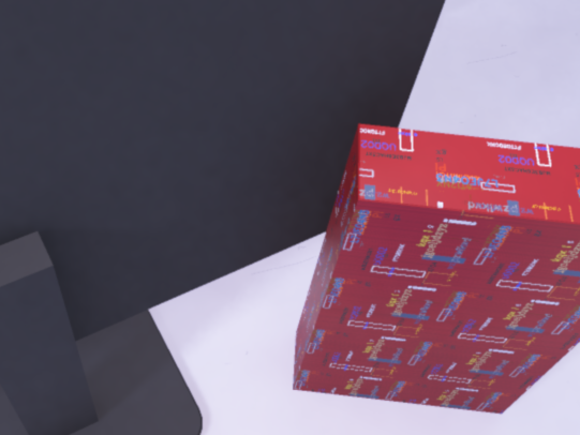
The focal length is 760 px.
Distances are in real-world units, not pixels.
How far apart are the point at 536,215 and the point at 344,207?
0.11 meters

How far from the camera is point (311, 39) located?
0.42 meters

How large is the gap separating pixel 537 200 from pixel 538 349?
176 millimetres

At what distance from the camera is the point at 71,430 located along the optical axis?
24.27 inches

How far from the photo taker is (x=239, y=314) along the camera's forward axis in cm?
71.5

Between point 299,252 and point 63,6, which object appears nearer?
point 63,6

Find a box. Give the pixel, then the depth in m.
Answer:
(476,264), 0.482 m

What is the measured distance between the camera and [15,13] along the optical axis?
0.983 ft

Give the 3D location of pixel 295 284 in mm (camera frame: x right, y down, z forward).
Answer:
(5, 65, 741)

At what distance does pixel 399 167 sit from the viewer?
0.45 m

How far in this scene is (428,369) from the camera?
62.1cm

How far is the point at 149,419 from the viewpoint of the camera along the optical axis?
2.097 feet

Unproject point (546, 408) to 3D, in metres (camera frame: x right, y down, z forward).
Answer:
(0.229, 0.172, 0.703)

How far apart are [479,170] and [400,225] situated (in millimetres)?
56

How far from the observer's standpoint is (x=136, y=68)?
362mm

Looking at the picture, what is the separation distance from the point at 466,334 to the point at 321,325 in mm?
106
